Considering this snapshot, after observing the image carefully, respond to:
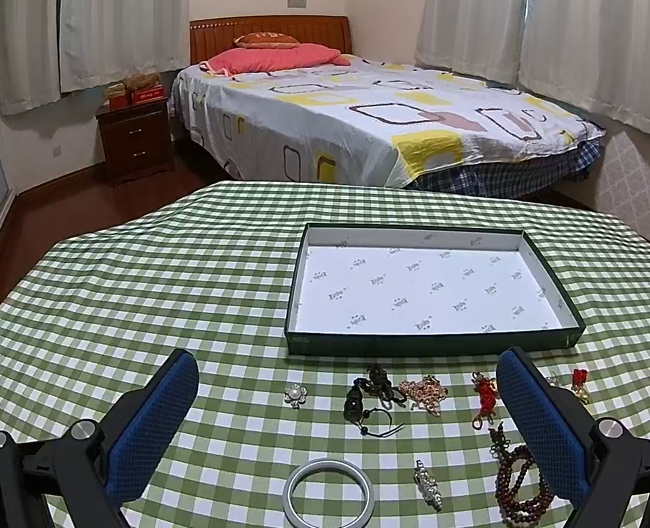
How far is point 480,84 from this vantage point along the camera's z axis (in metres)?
1.731

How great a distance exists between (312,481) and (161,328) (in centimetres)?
24.1

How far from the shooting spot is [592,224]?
606 mm

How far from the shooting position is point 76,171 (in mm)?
2015

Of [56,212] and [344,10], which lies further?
[344,10]

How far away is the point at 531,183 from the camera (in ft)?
3.675

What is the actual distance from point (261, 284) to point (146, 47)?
2.242 meters

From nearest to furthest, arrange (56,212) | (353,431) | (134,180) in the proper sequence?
(353,431) → (56,212) → (134,180)

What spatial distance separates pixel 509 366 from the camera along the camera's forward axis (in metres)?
0.100

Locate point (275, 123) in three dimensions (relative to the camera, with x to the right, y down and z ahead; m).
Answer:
(-0.159, -0.439, 1.069)

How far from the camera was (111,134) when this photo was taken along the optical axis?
1.775m

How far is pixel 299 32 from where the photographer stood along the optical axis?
2.405 meters

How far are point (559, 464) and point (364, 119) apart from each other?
892 mm

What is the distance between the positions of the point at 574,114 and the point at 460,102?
791 mm

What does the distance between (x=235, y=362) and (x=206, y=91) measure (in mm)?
1684

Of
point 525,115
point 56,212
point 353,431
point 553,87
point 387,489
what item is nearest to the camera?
point 387,489

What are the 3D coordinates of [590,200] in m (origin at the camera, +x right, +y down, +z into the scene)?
(1.410, -0.332, 1.528)

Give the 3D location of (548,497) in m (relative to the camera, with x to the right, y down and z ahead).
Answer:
(0.178, 0.195, 0.207)

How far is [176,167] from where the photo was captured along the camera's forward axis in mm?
2138

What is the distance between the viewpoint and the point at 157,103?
72.68 inches

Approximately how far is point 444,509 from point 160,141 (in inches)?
90.15

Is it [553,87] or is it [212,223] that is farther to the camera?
[553,87]

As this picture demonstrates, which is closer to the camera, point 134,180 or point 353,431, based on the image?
point 353,431
